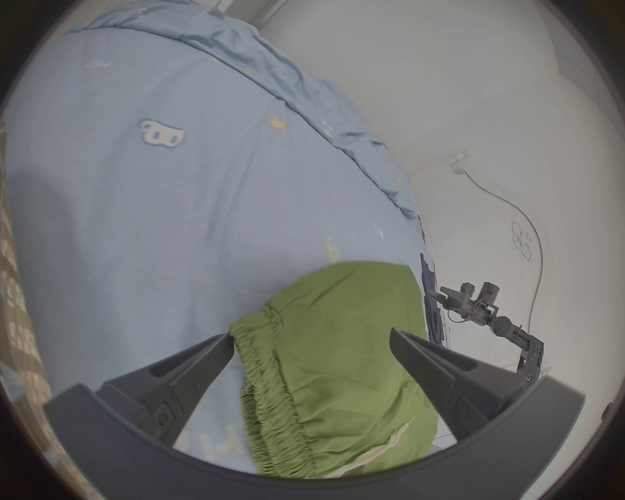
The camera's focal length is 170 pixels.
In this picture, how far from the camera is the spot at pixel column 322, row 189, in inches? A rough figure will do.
10 in
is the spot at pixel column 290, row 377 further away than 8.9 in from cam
no
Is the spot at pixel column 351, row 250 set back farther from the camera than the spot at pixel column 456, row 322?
no
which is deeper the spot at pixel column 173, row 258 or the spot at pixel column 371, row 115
the spot at pixel column 371, row 115
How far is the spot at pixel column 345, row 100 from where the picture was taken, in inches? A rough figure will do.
18 in
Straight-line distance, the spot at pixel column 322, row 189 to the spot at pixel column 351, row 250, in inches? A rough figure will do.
4 in
